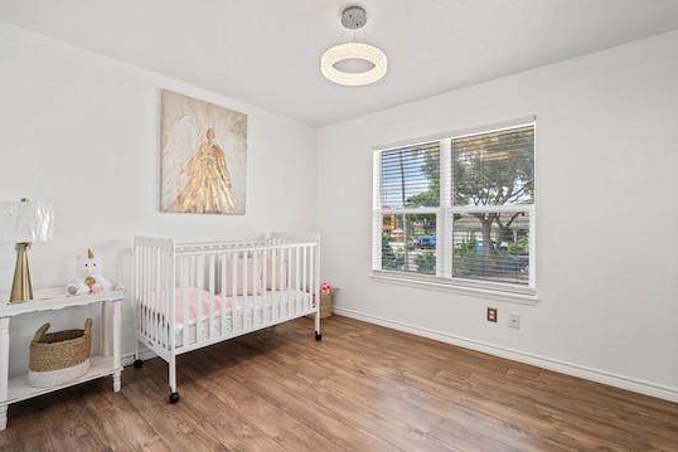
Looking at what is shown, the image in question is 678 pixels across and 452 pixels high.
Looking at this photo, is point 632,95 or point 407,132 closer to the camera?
point 632,95

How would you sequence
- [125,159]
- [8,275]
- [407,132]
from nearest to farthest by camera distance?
[8,275]
[125,159]
[407,132]

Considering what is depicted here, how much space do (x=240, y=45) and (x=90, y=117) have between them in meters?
1.11

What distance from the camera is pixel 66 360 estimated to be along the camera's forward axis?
5.70 ft

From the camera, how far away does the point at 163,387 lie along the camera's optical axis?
1990 mm

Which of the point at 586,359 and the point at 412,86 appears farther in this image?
the point at 412,86

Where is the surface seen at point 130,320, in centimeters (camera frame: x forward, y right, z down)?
(234, -152, 70)

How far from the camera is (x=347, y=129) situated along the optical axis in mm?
3491

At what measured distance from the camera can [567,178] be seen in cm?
215

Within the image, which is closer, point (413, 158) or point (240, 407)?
point (240, 407)

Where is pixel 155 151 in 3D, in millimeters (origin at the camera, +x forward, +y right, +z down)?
(2468, -1397, -565)

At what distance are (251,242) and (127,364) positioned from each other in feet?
4.16

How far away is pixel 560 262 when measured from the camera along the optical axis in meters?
2.17

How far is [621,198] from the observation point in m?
1.95

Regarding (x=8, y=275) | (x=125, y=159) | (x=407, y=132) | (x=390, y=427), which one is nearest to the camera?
(x=390, y=427)

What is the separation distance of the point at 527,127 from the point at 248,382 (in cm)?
268

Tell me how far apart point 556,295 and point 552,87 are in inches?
57.8

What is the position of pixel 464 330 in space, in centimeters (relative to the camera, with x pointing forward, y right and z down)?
(260, 105, 88)

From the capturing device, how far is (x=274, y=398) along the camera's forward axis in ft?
6.06

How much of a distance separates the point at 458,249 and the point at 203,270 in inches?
86.6

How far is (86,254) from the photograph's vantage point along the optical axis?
2066 mm

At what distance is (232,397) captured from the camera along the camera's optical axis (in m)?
1.86

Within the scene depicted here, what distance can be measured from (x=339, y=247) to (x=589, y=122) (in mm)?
2404
